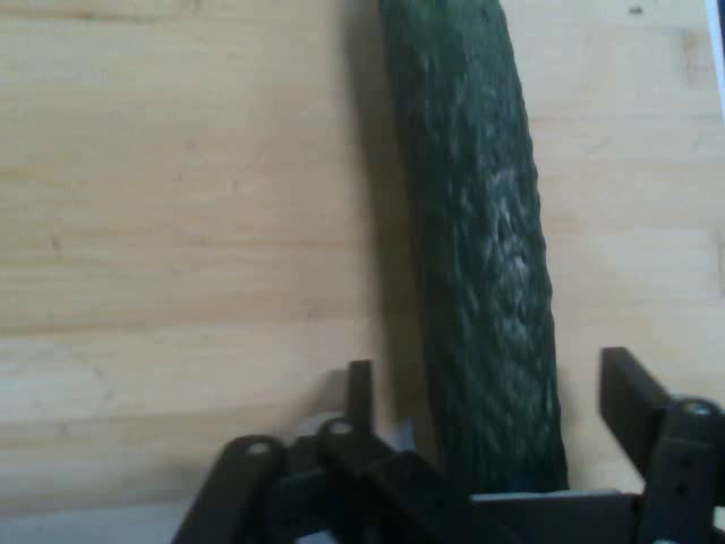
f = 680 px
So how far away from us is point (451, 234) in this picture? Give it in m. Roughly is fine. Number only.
0.19
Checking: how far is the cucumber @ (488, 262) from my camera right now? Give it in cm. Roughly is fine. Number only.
18
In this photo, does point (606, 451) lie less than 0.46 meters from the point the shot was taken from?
Yep
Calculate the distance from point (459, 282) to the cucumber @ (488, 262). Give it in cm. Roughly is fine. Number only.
1
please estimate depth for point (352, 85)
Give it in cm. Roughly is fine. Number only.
22
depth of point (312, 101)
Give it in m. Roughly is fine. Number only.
0.22
